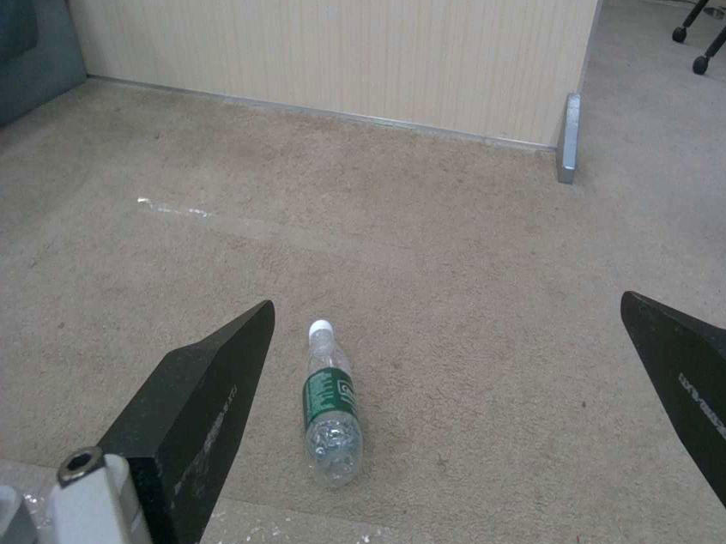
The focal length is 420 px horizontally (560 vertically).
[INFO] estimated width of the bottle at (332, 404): 5.9 centimetres
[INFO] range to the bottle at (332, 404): 44.5 centimetres
